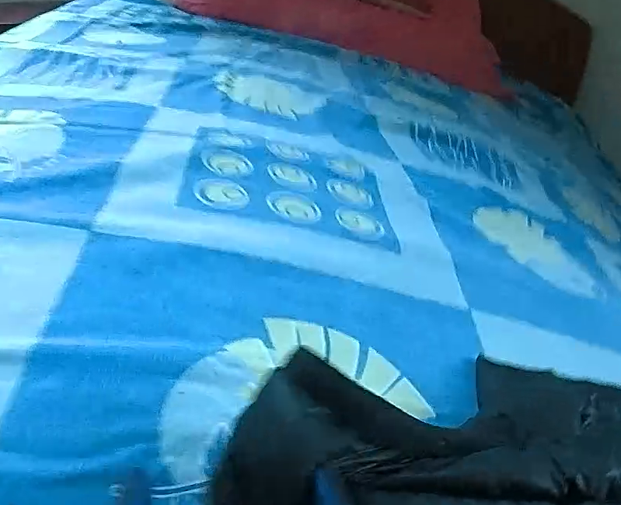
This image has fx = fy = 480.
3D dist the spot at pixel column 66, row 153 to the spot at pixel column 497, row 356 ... 300 mm
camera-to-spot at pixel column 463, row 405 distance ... 214 mm
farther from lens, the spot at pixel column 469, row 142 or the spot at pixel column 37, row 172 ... The spot at pixel column 469, row 142
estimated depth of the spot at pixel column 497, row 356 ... 254 mm
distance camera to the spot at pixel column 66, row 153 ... 295 mm
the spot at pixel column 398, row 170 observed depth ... 423 mm
